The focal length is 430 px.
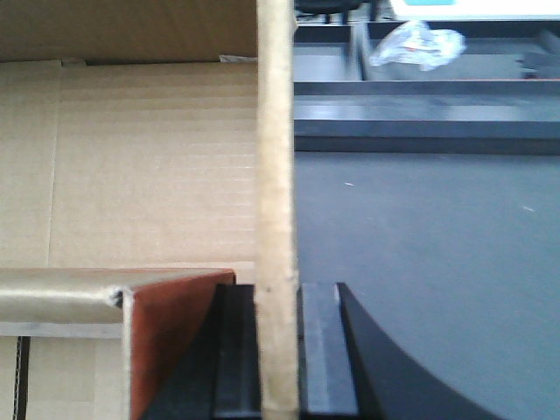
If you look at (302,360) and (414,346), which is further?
(414,346)

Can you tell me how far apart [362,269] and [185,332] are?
0.564m

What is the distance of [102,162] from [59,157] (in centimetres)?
3.2

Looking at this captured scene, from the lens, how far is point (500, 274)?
2.025ft

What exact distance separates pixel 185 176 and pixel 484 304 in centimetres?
48.1

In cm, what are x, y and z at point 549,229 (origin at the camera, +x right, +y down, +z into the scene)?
(41.2, 5.1, 66.2)

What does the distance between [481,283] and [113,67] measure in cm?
54.8

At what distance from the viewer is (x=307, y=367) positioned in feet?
0.260

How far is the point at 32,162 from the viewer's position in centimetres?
29.2

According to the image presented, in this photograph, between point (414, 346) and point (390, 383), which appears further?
point (414, 346)

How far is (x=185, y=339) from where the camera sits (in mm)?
116

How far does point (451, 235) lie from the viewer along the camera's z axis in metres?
0.676

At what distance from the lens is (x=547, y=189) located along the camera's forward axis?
71.6 centimetres

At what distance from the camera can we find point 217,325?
0.093m

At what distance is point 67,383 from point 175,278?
0.186 meters

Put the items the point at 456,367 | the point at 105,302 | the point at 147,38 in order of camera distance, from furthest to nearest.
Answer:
the point at 456,367 → the point at 147,38 → the point at 105,302

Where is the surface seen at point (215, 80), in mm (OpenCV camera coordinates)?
(-43, -78, 291)

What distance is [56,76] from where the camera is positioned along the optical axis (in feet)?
0.980

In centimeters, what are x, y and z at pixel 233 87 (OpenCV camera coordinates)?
(-3.1, -7.3, 28.9)

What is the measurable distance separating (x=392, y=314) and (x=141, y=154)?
44.0 centimetres

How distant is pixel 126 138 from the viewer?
0.286m

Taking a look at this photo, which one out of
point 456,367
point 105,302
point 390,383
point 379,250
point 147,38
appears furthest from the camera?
point 379,250
